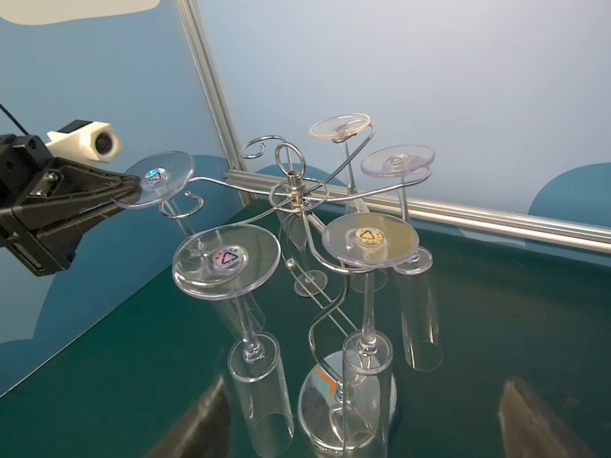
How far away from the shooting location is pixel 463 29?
1.715 ft

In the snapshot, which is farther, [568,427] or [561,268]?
[561,268]

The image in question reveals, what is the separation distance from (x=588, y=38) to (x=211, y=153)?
88.4 cm

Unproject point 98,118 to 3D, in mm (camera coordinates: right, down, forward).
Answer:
(-423, -221, 789)

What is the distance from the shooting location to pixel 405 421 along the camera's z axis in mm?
470

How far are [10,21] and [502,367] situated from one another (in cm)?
96.1

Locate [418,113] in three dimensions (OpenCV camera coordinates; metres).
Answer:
(0.225, -0.215, 0.648)

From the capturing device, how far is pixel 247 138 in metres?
0.998

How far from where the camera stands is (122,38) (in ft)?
2.593

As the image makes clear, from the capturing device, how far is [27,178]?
0.323 m

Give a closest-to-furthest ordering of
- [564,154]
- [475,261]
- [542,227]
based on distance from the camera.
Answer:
[564,154] → [542,227] → [475,261]

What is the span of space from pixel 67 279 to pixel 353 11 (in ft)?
2.512

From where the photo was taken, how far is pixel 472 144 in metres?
0.615

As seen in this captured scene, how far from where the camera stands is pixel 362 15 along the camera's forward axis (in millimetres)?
612

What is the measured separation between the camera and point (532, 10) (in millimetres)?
452

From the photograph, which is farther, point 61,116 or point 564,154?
point 61,116

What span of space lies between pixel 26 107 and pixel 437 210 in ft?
2.611
